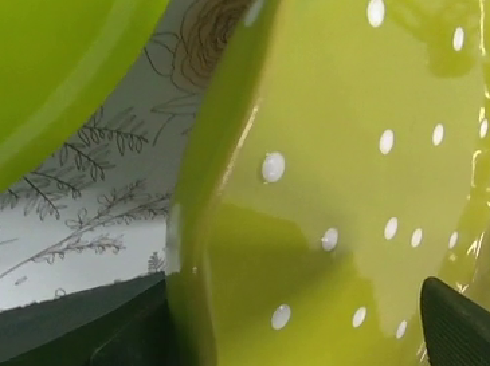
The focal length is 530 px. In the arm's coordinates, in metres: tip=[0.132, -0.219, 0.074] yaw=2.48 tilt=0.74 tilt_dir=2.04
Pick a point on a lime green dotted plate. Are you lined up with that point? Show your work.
Lime green dotted plate: pixel (365, 157)
Spot straight below the gripper: (304, 282)
Offset right in the picture ~ 0.034 m
Offset up in the picture ~ 0.013 m
Picture right, in the arm's axes = (cos(yaw), sin(yaw)) = (cos(2.48), sin(2.48)) = (-0.789, 0.614)
Picture up, in the arm's axes = (-sin(yaw), cos(yaw)) = (-0.614, -0.789)
Move = offset right * picture right + offset up * picture up = 0.034 * (-0.789, 0.614) + 0.013 * (-0.614, -0.789) = (-0.035, 0.011) m
Goal = tip + move = (0.132, -0.219) + (-0.035, 0.011) = (0.097, -0.208) m
Length of the move = sqrt((-0.035)**2 + 0.011**2) = 0.037 m
Lined up (within 0.02 m)? 0.037 >= 0.02, so no
